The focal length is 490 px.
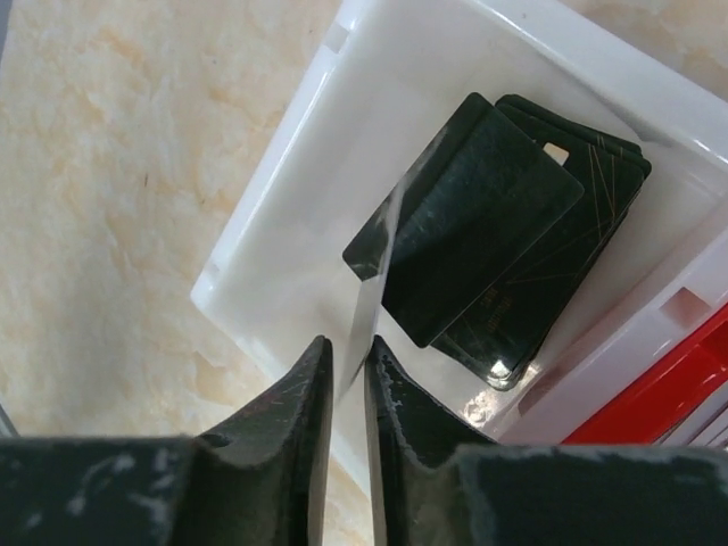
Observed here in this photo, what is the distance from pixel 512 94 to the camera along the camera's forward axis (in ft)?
0.568

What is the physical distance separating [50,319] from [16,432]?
15.0cm

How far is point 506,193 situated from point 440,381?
88 millimetres

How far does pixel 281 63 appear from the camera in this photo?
9.74 inches

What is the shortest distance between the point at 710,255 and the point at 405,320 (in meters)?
0.116

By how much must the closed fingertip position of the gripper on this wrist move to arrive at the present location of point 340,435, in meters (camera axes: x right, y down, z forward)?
(-0.005, 0.044, 0.049)

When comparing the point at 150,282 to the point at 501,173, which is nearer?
the point at 501,173

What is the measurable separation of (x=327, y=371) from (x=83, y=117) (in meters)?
0.329

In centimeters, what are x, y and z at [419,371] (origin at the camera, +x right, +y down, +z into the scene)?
(2.5, 4.4, 22.1)

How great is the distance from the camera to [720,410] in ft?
0.483

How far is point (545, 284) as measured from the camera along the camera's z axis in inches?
6.66

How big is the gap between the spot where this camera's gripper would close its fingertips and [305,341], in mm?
84

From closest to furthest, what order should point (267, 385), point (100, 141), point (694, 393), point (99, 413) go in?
point (694, 393) < point (267, 385) < point (100, 141) < point (99, 413)

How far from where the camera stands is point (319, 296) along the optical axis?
236 mm

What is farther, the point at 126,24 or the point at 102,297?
the point at 102,297

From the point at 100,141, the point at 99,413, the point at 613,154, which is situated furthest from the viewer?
the point at 99,413

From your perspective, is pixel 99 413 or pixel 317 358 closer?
pixel 317 358

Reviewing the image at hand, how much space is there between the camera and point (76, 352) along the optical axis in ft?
1.273

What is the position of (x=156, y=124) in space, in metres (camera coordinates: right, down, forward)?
(-0.129, -0.092, 0.304)

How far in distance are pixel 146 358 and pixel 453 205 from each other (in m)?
0.255

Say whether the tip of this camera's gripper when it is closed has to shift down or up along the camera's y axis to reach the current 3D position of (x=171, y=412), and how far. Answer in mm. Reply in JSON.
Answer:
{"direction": "down", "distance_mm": 73}

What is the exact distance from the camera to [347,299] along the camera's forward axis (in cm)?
23.7

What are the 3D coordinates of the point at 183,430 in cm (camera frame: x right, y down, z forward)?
(-12.0, 10.4, 32.4)

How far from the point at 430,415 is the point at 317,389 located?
0.026 metres

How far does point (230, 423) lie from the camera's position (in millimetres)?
83

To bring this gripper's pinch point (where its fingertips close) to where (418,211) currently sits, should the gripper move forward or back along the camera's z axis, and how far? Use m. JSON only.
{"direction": "forward", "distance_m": 0.042}

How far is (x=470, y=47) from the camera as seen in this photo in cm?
16.2
